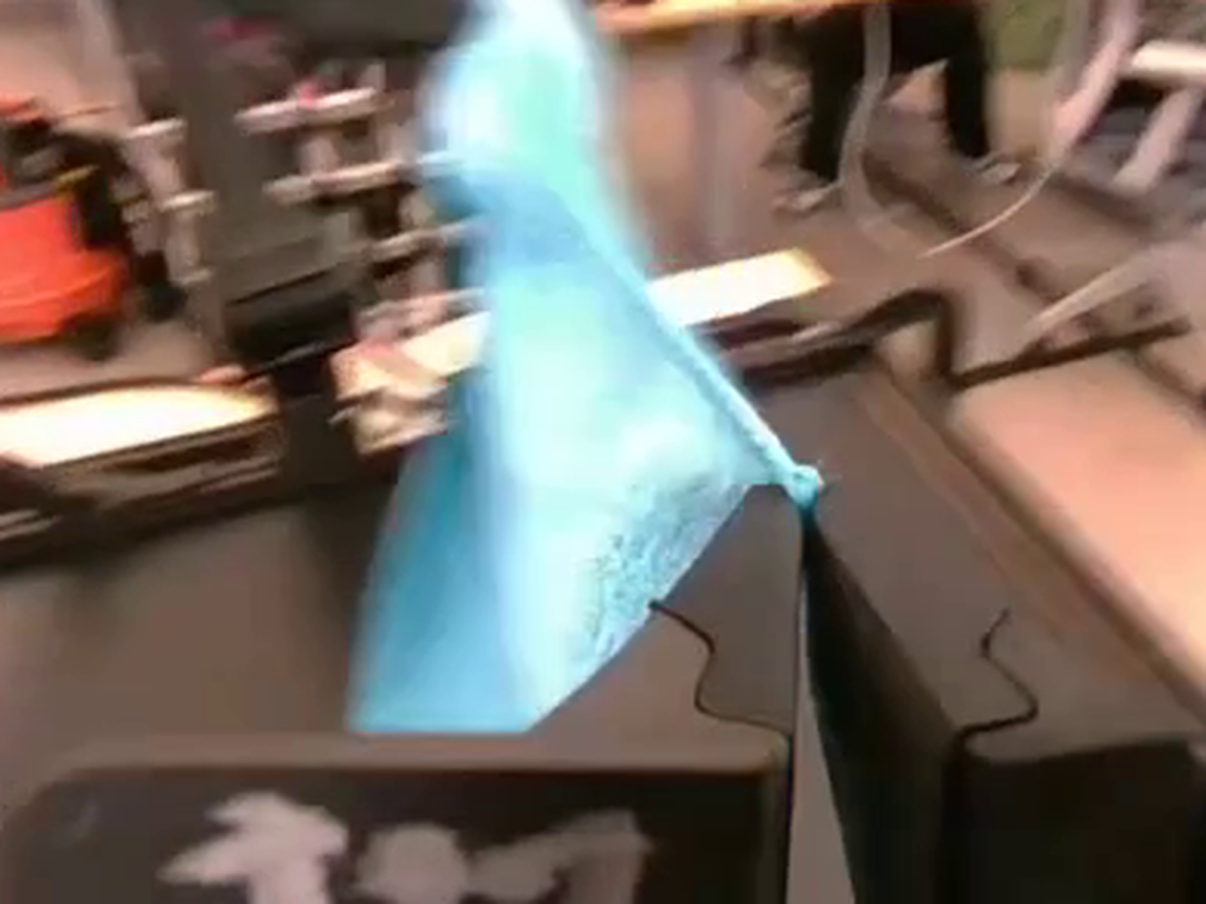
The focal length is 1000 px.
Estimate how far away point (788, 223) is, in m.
2.873
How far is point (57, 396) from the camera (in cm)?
72.5
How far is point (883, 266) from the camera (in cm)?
261.5
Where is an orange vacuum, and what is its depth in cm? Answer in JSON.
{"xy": [4, 254], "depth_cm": 240.6}
